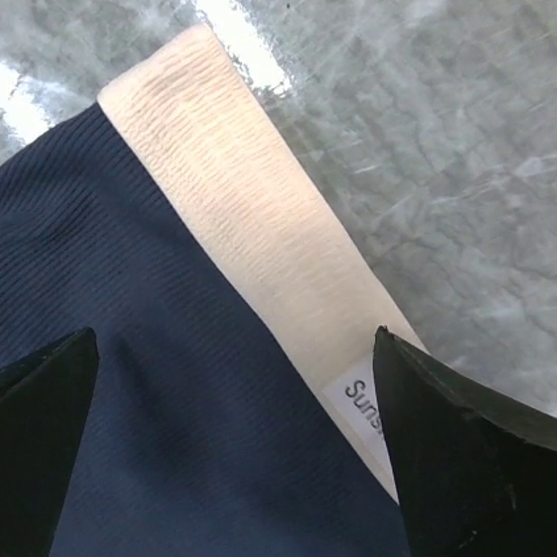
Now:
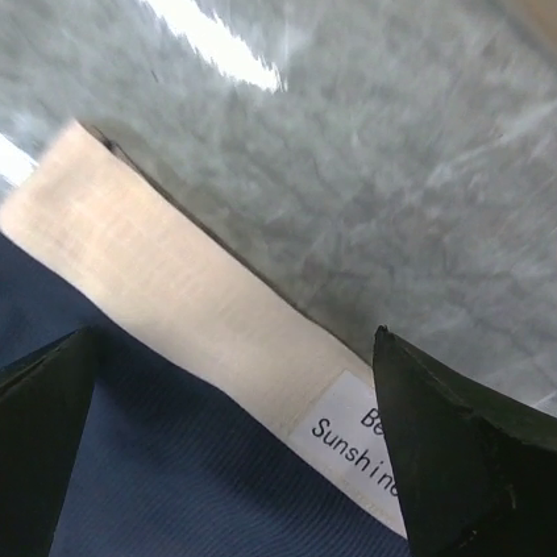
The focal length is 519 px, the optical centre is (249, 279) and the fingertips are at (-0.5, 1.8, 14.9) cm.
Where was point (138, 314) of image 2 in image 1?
[213, 225]
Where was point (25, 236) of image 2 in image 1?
[125, 121]
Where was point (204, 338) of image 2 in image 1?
[268, 267]
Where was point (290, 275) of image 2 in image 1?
[364, 230]
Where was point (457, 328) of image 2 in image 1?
[508, 318]
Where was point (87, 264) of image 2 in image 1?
[177, 164]
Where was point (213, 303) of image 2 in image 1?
[287, 233]
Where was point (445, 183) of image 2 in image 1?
[533, 176]
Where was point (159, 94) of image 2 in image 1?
[288, 23]
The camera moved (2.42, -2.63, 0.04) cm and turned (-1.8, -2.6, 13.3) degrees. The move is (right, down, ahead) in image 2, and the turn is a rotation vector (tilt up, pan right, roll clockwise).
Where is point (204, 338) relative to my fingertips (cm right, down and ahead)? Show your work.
In image 1: (268, 267)
Lens distortion: small
Corrected for the turn = (268, 267) rotated by (1.8, 2.6, -13.3) degrees = (286, 244)
Disparity in y = 244 - 338 = -94 px
Pixels from centre = 244 - 279 = -35 px
Depth = (focal length · move down - pixels from centre · move ahead) / disparity = (519 · (-2.63) - (-35) · 0.04) / (-94) = (-1364.97 - (-1.4)) / (-94) = -1363.57 / (-94) = 14.5 cm
Right of the camera = (x - centre x) · depth / focal length = (204 - 249) · 14.5 / 519 = -1.3 cm
Down from the camera = (y - centre y) · depth / focal length = (338 - 279) · 14.5 / 519 = 1.6 cm
Offset = (right, down, depth) - fingertips = (-1.3, 1.6, 14.5) - (-0.5, 1.8, 14.9) = (-0.8, -0.2, -0.4) cm
Would the fingertips close on that exact spot? yes
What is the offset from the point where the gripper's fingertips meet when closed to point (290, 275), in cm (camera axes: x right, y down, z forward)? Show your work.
In image 1: (364, 230)
Lens distortion: small
Corrected for the turn = (364, 230) rotated by (1.8, 2.6, -13.3) degrees = (373, 185)
Disparity in y = 185 - 275 = -90 px
Pixels from centre = 185 - 279 = -94 px
Depth = (focal length · move down - pixels from centre · move ahead) / disparity = (519 · (-2.63) - (-94) · 0.04) / (-90) = (-1364.97 - (-3.76)) / (-90) = -1361.21 / (-90) = 15.1 cm
Right of the camera = (x - centre x) · depth / focal length = (290 - 249) · 15.1 / 519 = 1.2 cm
Down from the camera = (y - centre y) · depth / focal length = (275 - 279) · 15.1 / 519 = -0.1 cm
Offset = (right, down, depth) - fingertips = (1.2, -0.1, 15.1) - (-0.5, 1.8, 14.9) = (1.7, -1.9, 0.2) cm
Would the fingertips close on that exact spot? no
